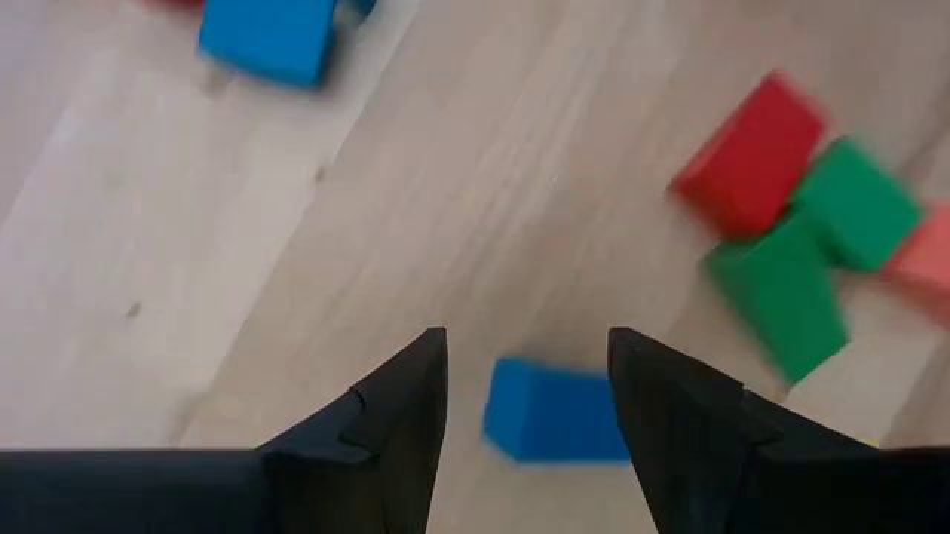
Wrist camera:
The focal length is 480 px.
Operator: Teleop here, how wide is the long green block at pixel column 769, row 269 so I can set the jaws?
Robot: Roughly 3.2 cm
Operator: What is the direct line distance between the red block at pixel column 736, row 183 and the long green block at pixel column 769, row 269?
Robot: Roughly 3.2 cm
